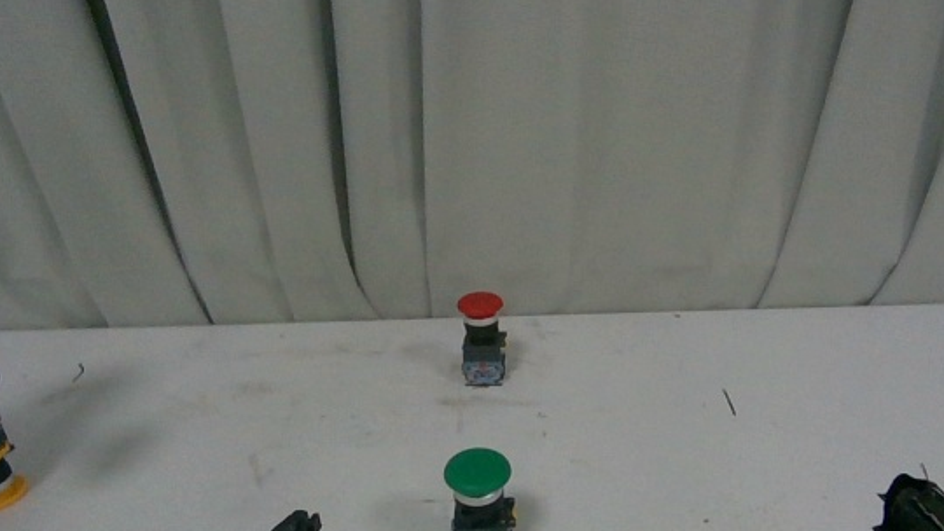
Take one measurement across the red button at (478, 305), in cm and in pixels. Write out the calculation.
Real span: about 3.6 cm
Edge pixels: (458, 305), (502, 305)
Apparent span = 502 - 458 = 44 px
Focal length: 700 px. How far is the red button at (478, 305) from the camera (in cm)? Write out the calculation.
Distance = focal length * real span / apparent span = 700 * 3.6 / 44 = 57.3 cm
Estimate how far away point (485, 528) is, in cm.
40.7
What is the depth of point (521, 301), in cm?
70.9
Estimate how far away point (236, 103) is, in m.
0.584
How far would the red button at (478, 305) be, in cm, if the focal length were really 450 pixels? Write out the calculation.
Distance = focal length * real span / apparent span = 450 * 3.6 / 44 = 36.8 cm
